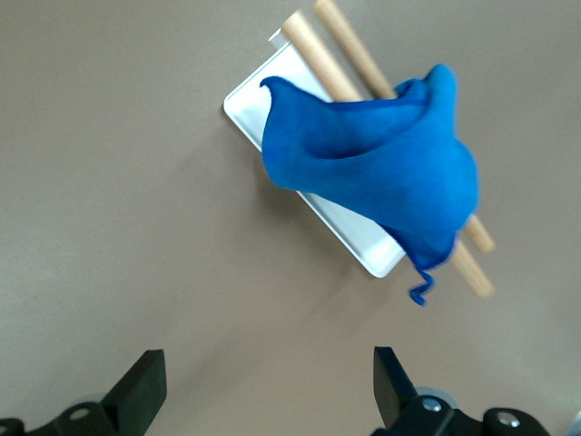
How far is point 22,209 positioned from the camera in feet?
0.918

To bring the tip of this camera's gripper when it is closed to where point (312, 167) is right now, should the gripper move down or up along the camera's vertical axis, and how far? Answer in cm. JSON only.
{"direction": "up", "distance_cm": 10.2}

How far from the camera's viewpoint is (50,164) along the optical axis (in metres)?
0.283

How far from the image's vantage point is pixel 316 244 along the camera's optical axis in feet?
1.176

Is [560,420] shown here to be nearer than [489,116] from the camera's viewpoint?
No

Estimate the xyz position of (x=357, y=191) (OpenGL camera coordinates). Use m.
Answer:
(0.044, 0.021, -0.244)

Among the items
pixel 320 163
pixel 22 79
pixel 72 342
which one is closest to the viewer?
pixel 320 163

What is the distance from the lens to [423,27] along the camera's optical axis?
1.230 feet

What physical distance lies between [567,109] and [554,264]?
0.202 meters

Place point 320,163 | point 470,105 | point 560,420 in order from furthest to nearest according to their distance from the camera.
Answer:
point 560,420
point 470,105
point 320,163

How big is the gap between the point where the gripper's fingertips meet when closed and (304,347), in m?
0.212

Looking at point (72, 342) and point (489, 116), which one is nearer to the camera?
point (72, 342)

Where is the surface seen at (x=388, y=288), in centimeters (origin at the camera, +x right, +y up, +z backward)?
(10.5, -7.3, -38.9)

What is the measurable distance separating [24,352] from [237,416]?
0.196 meters

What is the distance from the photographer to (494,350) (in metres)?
0.444

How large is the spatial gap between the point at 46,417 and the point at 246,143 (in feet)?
0.961

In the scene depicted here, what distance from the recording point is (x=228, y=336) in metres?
0.339

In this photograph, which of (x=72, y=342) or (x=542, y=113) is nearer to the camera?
(x=72, y=342)

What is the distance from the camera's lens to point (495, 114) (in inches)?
16.25

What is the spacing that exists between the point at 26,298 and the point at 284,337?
8.97 inches

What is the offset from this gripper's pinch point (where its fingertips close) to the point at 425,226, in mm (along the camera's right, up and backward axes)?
(98, 59, -69)

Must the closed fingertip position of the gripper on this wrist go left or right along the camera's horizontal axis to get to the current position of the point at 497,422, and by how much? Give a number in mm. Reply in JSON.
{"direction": "right", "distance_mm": 65}

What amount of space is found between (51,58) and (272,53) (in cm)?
18.3

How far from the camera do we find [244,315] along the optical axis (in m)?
0.342

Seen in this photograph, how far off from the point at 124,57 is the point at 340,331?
0.329m

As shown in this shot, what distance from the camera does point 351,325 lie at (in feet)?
1.243

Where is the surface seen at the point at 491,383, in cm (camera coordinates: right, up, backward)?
(25.5, -20.8, -44.7)
